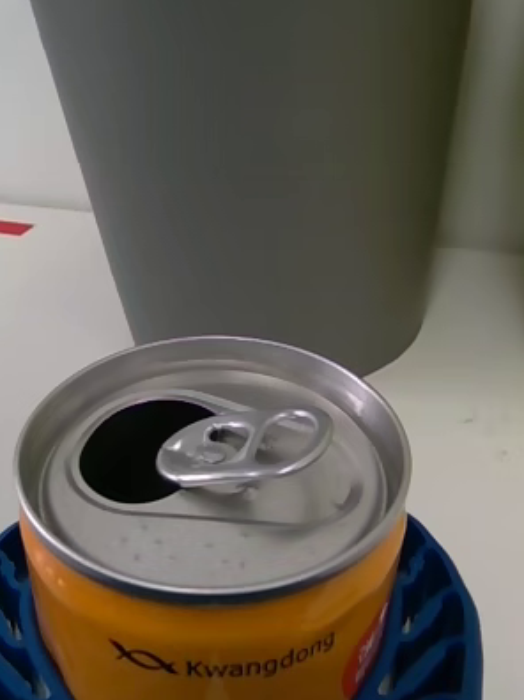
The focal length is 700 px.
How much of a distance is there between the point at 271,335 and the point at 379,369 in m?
0.062

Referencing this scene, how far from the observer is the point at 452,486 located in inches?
10.63

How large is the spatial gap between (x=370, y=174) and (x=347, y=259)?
0.037 m

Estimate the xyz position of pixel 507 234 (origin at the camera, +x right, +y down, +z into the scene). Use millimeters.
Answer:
(143, -68, 412)

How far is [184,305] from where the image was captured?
0.978 ft

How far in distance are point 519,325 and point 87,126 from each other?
22.8cm

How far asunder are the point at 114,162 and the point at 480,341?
0.639ft

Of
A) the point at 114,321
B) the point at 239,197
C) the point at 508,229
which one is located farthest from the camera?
the point at 508,229

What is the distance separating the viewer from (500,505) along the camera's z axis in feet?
0.857

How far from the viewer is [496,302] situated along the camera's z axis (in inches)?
14.77

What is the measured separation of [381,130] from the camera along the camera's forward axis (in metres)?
0.251

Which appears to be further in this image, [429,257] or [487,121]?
[487,121]

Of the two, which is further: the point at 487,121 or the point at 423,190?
the point at 487,121

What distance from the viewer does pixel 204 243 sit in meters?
0.273

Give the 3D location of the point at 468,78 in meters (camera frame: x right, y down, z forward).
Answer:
(0.111, -0.146, 0.369)

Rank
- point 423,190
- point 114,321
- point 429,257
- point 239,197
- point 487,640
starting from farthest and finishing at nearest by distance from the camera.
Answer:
point 114,321 > point 429,257 > point 423,190 > point 239,197 > point 487,640

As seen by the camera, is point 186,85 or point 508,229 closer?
point 186,85

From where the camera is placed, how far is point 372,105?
24.3 cm

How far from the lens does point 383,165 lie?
0.859ft

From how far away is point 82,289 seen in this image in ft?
1.349

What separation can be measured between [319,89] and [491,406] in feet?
0.508

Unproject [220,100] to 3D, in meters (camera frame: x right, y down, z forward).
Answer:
(-0.014, -0.086, 0.232)
